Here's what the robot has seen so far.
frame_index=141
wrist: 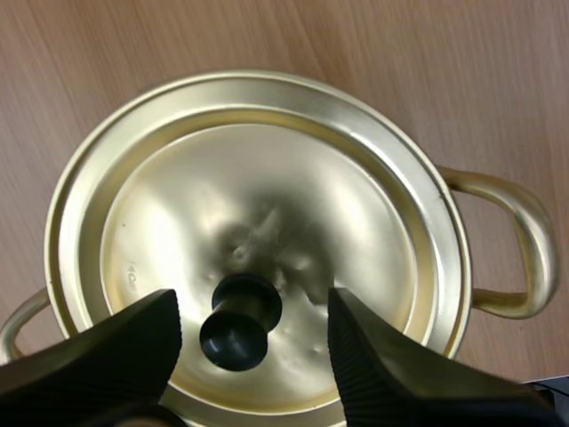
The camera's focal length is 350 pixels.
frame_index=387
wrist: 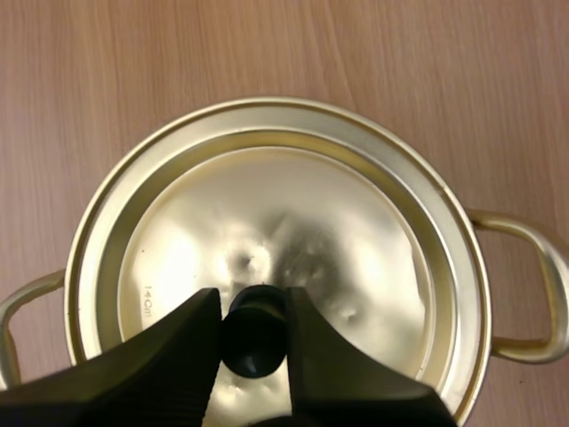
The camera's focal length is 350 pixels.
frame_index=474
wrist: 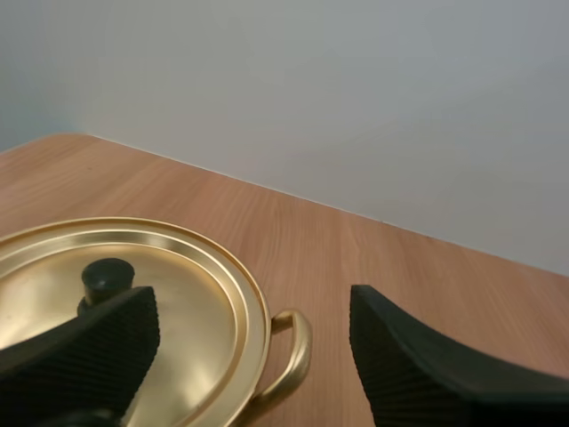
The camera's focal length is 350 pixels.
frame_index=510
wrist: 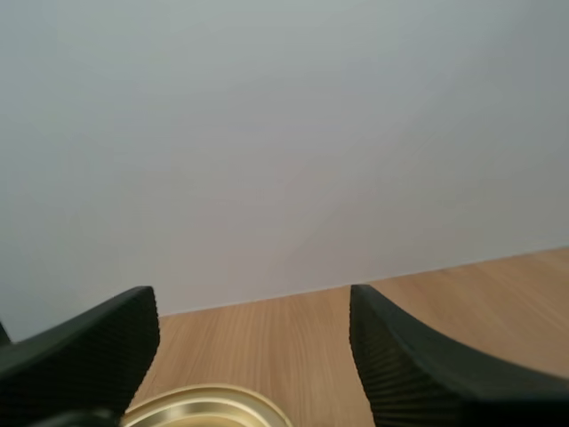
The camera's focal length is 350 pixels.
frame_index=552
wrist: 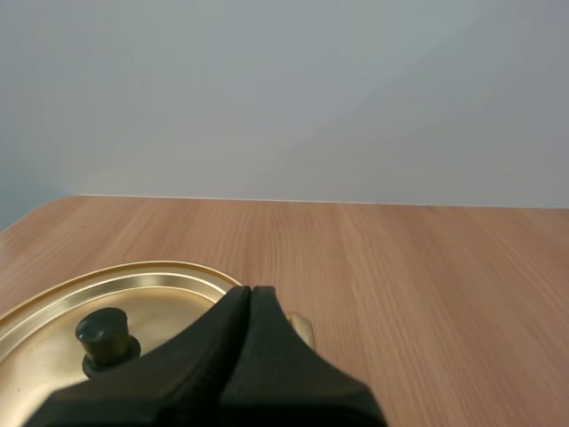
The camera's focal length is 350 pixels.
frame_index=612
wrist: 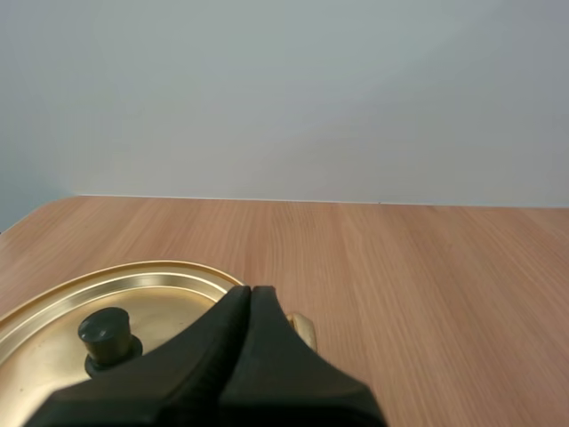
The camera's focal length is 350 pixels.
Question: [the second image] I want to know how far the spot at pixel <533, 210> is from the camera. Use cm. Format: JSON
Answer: {"answer_cm": 19.6}

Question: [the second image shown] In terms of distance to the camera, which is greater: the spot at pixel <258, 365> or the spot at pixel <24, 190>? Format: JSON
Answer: {"answer": "spot at pixel <24, 190>"}

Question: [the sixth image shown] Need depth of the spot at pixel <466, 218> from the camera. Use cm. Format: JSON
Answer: {"answer_cm": 47.3}

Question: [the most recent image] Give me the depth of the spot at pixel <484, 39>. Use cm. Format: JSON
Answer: {"answer_cm": 39.6}

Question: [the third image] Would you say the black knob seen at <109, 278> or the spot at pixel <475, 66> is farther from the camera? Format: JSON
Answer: {"answer": "spot at pixel <475, 66>"}

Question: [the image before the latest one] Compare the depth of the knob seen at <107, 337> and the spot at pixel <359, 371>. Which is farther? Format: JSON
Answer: {"answer": "spot at pixel <359, 371>"}

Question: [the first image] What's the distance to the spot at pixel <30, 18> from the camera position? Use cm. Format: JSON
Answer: {"answer_cm": 19.3}

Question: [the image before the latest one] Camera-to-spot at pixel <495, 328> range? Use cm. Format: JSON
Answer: {"answer_cm": 30.3}

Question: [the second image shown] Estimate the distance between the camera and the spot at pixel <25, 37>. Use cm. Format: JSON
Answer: {"answer_cm": 22.7}

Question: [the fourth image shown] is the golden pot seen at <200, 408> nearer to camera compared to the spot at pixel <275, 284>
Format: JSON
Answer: {"answer": true}

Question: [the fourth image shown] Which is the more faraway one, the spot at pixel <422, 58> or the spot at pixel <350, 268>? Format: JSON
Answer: {"answer": "spot at pixel <350, 268>"}

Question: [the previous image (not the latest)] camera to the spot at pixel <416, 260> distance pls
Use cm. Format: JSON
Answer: {"answer_cm": 38.9}

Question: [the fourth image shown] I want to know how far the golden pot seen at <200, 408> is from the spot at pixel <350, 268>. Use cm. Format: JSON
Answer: {"answer_cm": 30.2}

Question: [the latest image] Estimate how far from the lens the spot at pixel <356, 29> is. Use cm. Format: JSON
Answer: {"answer_cm": 39.3}

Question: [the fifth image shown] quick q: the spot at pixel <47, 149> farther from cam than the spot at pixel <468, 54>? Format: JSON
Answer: {"answer": true}

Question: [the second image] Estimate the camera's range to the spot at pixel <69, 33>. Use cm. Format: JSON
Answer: {"answer_cm": 22.3}

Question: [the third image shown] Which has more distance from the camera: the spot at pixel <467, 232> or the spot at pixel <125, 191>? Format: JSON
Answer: {"answer": "spot at pixel <467, 232>"}

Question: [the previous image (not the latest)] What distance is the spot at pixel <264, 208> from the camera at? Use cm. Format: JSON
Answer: {"answer_cm": 48.7}

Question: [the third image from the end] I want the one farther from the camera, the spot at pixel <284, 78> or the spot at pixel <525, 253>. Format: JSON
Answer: {"answer": "spot at pixel <525, 253>"}

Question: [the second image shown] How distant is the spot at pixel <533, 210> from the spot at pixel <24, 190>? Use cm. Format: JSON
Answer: {"answer_cm": 32.1}

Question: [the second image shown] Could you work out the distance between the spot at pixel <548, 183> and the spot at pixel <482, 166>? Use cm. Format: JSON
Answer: {"answer_cm": 3.7}

